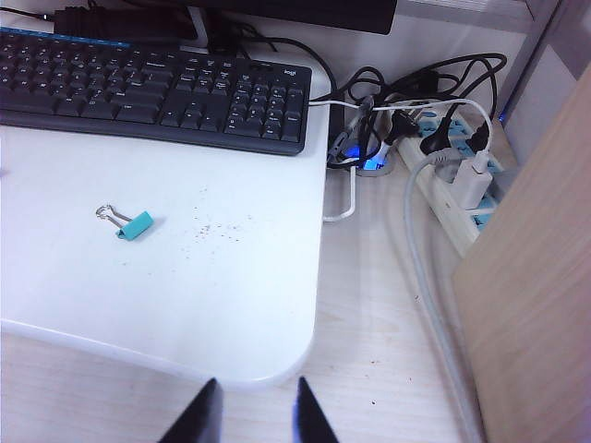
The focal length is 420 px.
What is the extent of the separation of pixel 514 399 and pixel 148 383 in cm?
26.4

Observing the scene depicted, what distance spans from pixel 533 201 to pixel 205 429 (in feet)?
0.95

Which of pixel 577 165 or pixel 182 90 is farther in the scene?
pixel 182 90

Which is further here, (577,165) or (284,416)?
(284,416)

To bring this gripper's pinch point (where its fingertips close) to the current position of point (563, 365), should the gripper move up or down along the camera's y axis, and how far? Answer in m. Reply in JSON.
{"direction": "down", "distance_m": 0.048}

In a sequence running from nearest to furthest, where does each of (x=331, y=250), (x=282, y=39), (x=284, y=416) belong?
(x=284, y=416), (x=331, y=250), (x=282, y=39)

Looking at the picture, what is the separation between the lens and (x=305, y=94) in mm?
467

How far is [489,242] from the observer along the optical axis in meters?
0.35

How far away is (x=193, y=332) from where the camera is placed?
29.0 cm

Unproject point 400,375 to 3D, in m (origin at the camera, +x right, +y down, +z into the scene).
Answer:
(0.082, 0.127, 0.346)

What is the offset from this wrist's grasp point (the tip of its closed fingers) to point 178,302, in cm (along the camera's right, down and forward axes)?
(-8.0, 2.2, 20.9)

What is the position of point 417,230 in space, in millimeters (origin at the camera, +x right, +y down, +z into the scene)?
(129, 11, 462)

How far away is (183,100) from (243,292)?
23.2 cm

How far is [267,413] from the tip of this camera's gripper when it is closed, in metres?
0.24

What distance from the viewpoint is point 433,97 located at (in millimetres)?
551

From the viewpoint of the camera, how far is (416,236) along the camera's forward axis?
1.495 ft

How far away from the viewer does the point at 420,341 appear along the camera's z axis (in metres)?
0.37

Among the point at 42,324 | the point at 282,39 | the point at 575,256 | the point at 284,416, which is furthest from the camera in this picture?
the point at 282,39

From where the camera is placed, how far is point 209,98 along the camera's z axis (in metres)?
0.45

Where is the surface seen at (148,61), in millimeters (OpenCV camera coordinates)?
(-171, -177, 472)

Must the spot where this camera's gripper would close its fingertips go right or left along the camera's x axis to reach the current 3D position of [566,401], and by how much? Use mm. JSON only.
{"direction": "right", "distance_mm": 159}

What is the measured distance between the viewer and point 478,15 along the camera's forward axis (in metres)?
0.54

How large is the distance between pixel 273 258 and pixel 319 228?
5.3 centimetres

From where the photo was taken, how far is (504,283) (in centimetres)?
32.1

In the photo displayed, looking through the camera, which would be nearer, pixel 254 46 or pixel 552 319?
pixel 552 319

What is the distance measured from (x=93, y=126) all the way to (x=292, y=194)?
0.21 meters

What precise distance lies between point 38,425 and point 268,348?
0.17 m
